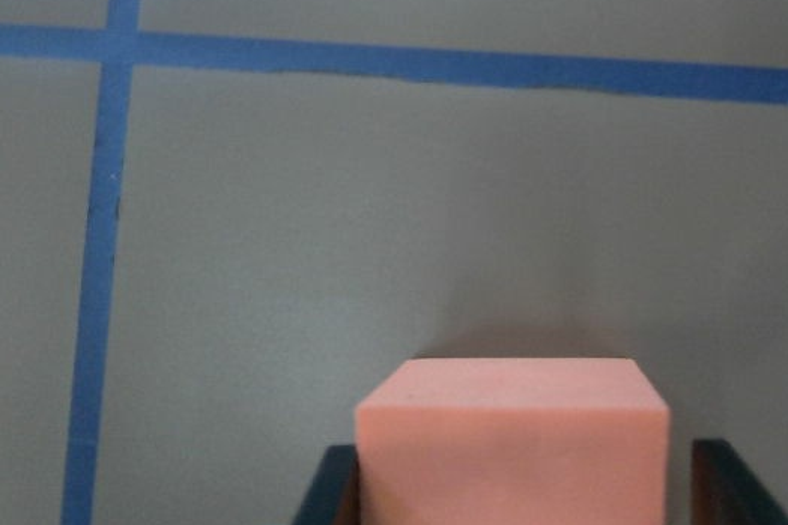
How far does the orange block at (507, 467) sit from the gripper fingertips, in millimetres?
roughly 21 millimetres
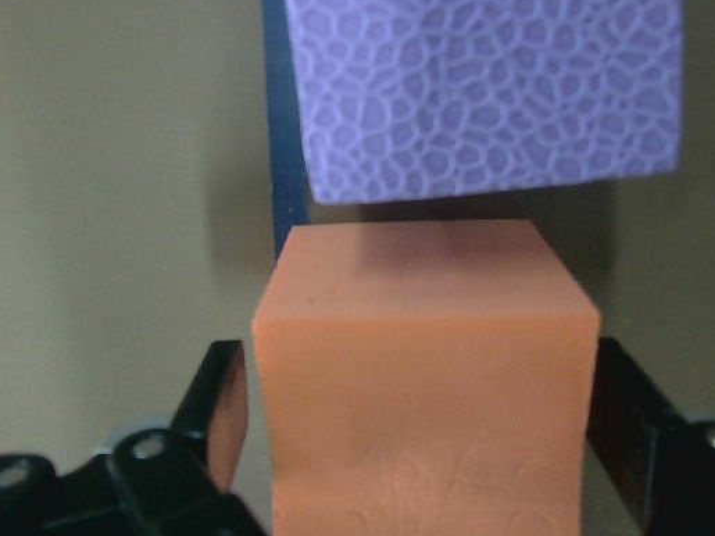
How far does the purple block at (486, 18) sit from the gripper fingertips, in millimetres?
roughly 91 millimetres
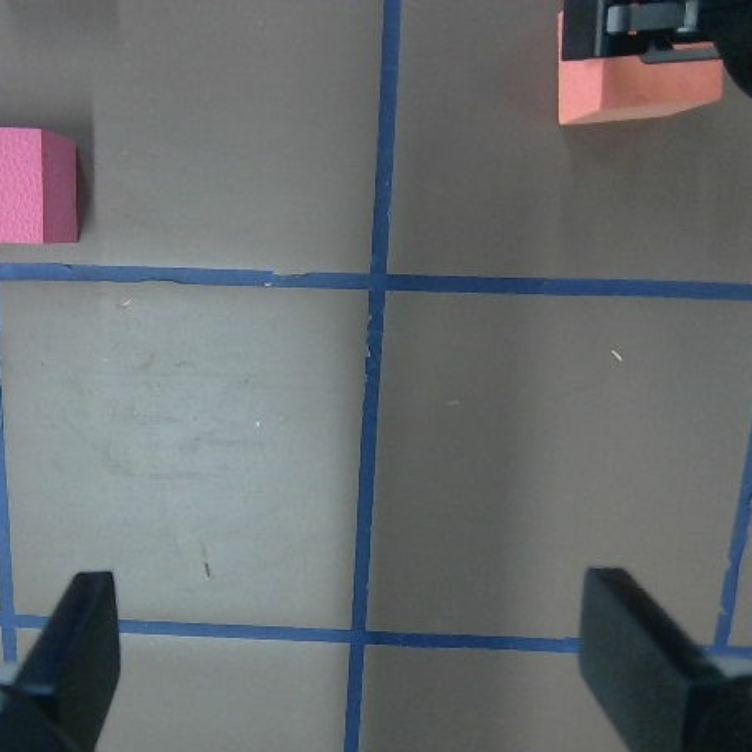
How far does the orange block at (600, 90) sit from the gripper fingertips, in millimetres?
roughly 328 millimetres
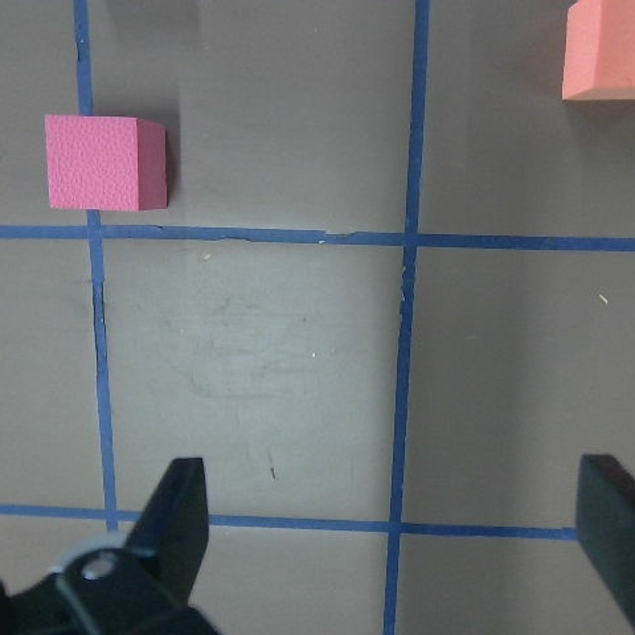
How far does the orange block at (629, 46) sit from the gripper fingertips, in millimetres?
roughly 333 millimetres
